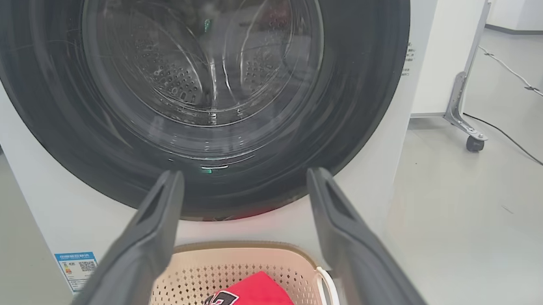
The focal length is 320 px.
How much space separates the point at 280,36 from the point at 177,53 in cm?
14.6

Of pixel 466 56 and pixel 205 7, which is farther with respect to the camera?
pixel 466 56

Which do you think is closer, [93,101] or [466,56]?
[93,101]

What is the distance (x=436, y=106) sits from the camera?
1.244 meters

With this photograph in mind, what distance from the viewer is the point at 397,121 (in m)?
0.481

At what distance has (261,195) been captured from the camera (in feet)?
1.461

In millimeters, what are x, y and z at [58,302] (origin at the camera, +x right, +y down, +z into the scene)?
(-366, 260, 513)

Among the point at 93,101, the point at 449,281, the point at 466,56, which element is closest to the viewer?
the point at 93,101

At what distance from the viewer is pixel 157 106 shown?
1.462 feet

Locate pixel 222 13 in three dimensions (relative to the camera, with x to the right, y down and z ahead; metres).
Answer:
(-0.066, -0.186, 0.414)

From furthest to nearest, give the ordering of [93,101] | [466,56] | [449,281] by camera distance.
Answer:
[466,56] → [449,281] → [93,101]

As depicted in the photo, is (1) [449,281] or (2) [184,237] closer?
(2) [184,237]

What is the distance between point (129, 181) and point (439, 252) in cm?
78.6

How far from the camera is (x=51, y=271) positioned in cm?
54.9

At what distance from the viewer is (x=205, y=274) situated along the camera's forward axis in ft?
1.814

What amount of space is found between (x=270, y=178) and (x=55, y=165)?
316mm

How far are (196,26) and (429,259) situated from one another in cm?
76.8

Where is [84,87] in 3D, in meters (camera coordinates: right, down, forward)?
(-0.240, -0.084, 0.384)

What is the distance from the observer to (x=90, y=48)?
38.0cm

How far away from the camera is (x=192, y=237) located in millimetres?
527

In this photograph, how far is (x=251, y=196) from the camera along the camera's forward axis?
44.5cm

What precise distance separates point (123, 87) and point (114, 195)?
0.497ft

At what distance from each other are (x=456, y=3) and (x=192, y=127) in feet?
3.348
